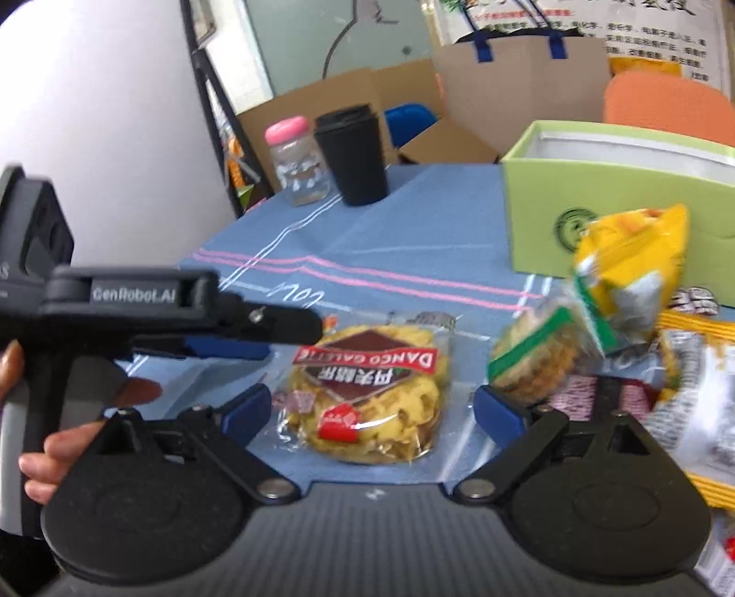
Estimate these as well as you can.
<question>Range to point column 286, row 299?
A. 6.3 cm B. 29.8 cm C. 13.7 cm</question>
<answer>B.</answer>
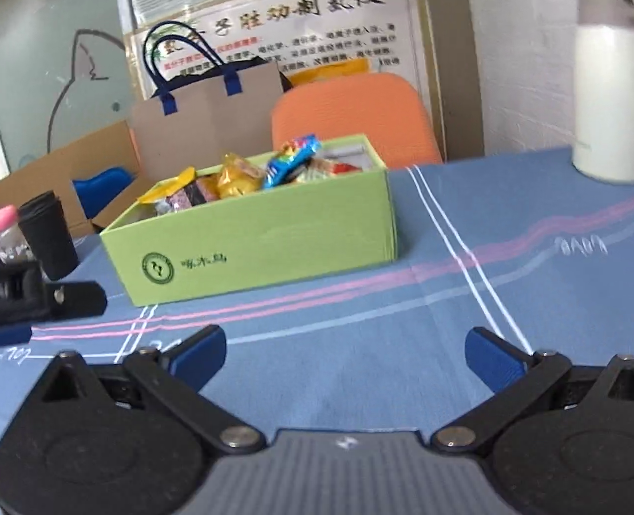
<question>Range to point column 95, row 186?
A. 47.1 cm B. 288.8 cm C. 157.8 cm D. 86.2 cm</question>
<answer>D.</answer>
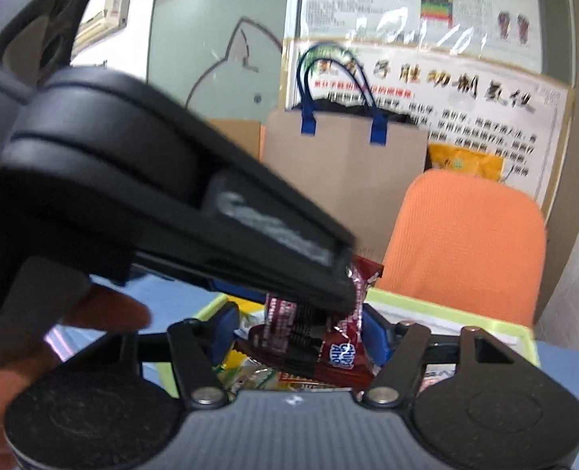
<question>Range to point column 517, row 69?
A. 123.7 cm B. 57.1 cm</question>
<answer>B.</answer>
